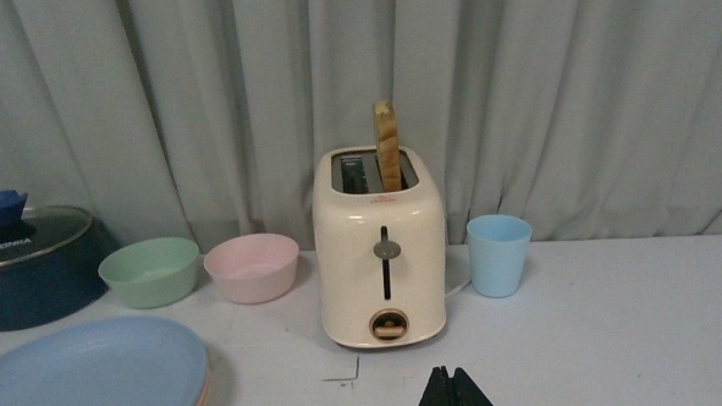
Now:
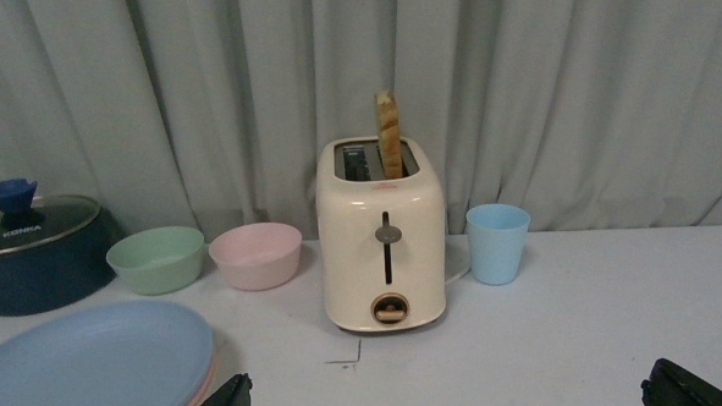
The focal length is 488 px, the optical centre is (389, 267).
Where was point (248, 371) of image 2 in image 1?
[243, 389]
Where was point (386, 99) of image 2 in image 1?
[385, 109]
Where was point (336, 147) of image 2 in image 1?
[334, 157]
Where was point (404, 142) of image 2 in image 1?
[403, 152]
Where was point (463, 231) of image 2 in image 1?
[464, 241]
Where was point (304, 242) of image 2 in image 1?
[301, 253]
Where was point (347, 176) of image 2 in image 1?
[345, 188]
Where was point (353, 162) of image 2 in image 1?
[351, 172]
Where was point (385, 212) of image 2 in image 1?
[383, 226]
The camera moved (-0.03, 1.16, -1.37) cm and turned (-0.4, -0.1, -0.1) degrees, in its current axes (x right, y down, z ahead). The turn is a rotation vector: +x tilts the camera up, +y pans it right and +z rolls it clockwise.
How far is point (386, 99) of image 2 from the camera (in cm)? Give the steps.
Match in image 1: (385, 109)
Lens distortion: small
Without the rotation = (385, 109) rotated by (0.4, 0.1, 0.1) degrees = (386, 105)
Disparity in y = 105 − 99 = 6 px, too small to triangulate
Depth by eye ≈ 50.2 cm
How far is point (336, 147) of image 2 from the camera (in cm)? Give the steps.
Match in image 1: (334, 157)
Lens distortion: small
Without the rotation = (334, 157) rotated by (0.4, 0.1, 0.1) degrees = (335, 153)
Disparity in y = 153 − 147 = 6 px, too small to triangulate
Depth by eye ≈ 60.8 cm
